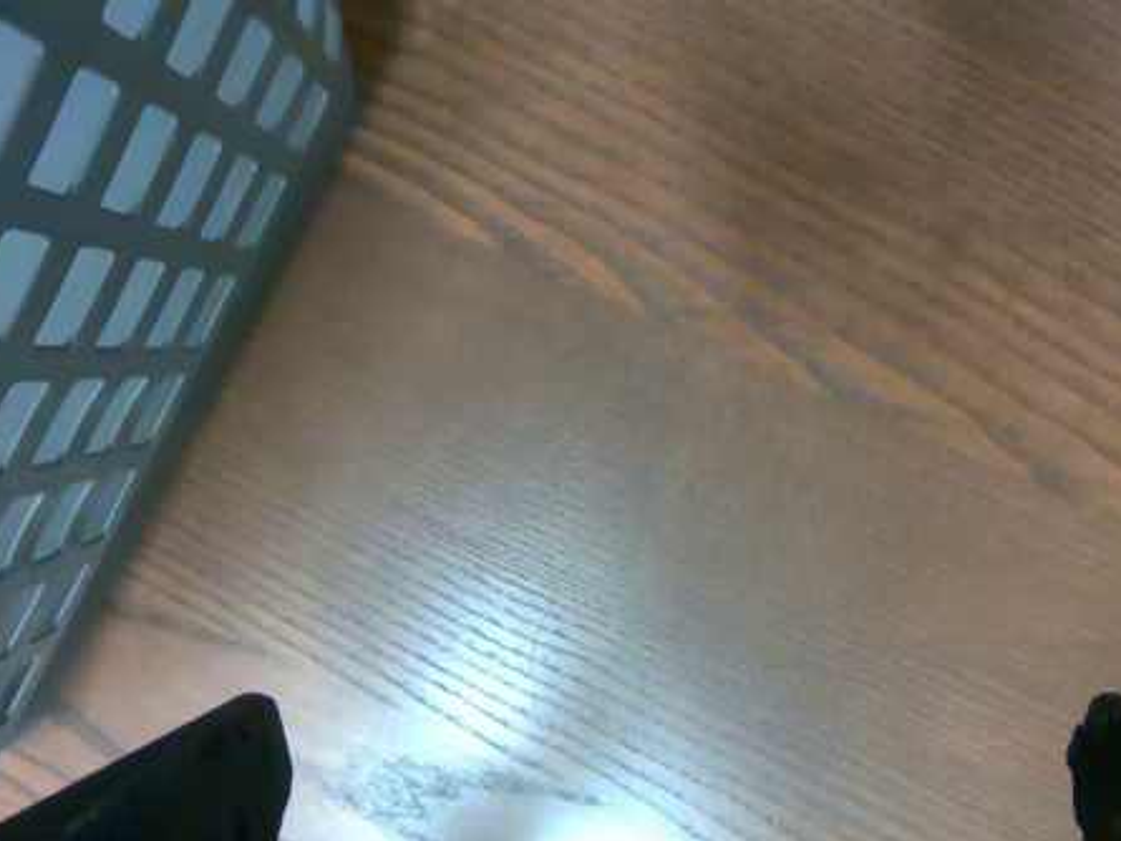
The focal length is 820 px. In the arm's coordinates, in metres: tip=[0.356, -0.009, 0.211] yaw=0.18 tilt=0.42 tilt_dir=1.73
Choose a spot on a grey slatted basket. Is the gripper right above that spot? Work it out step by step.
Grey slatted basket: pixel (102, 137)
Where the gripper would land: (662, 523)
Error right in the picture ≈ -0.123 m
Error up in the picture ≈ 0.100 m
Picture right, in the arm's axes = (cos(yaw), sin(yaw)) = (cos(0.18), sin(0.18)) = (0.984, 0.179)
Picture up, in the arm's axes = (-sin(yaw), cos(yaw)) = (-0.179, 0.984)
Move = error right * picture right + error up * picture up = -0.123 * (0.984, 0.179) + 0.100 * (-0.179, 0.984) = (-0.139, 0.076) m
New position = tip + move = (0.356, -0.009) + (-0.139, 0.076) = (0.217, 0.067) m
Length of the move = sqrt((-0.139)^2 + 0.076^2) = 0.158 m
Lined up (within 0.02 m)? 0.158 >= 0.02, so no
